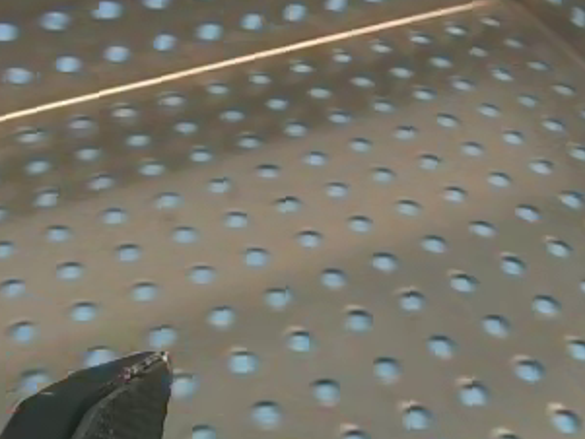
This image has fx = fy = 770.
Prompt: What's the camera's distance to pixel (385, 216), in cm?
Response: ~22.5 centimetres

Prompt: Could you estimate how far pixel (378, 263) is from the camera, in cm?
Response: ~21.7 centimetres

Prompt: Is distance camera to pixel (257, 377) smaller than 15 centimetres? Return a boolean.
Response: false

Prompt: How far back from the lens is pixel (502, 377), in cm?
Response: ~18.9 centimetres

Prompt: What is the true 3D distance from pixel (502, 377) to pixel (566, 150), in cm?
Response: ~9.0 centimetres

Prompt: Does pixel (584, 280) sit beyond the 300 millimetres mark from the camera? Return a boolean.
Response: false

